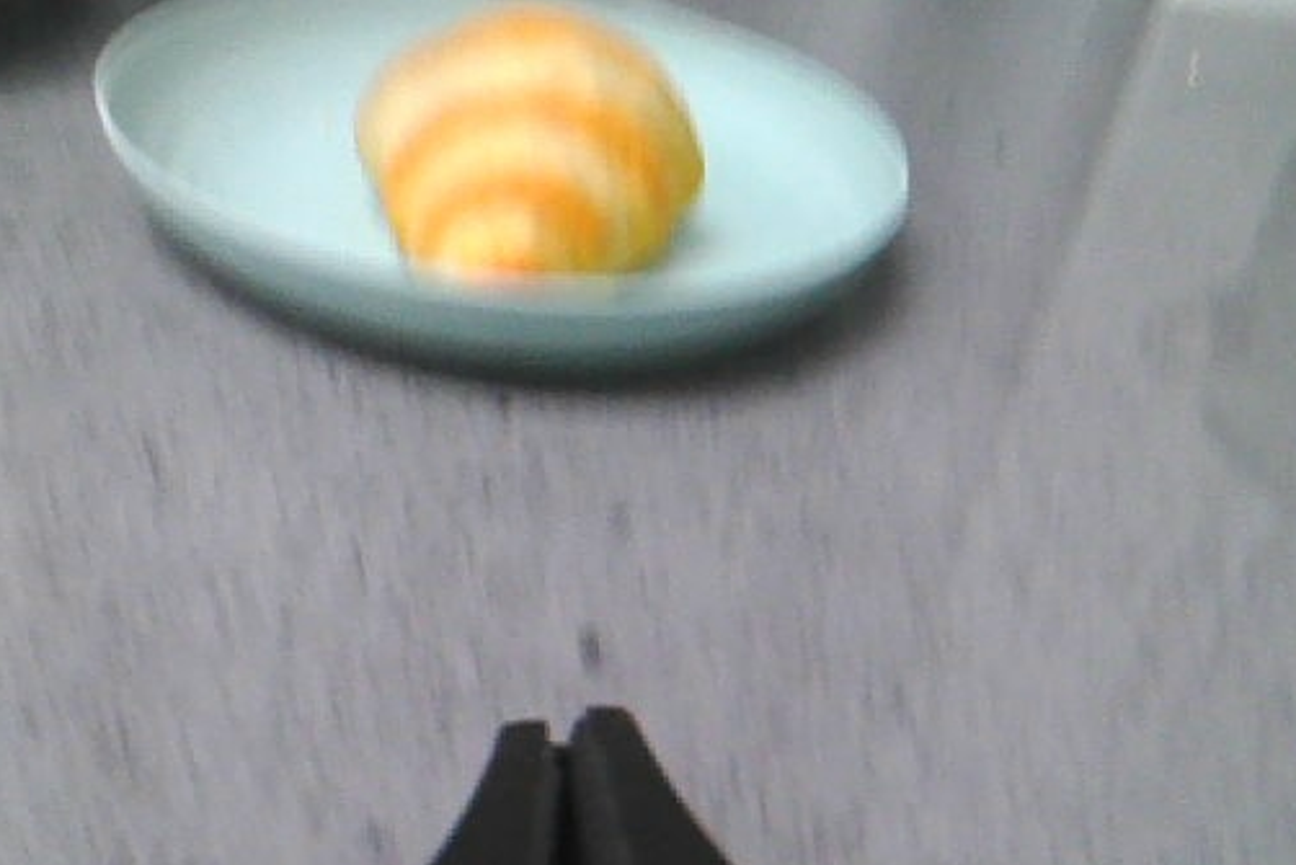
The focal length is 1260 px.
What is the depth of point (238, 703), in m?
0.190
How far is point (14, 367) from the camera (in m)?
0.255
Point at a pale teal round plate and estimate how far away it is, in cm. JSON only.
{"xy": [231, 86], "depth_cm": 37.0}
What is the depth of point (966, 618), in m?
0.227
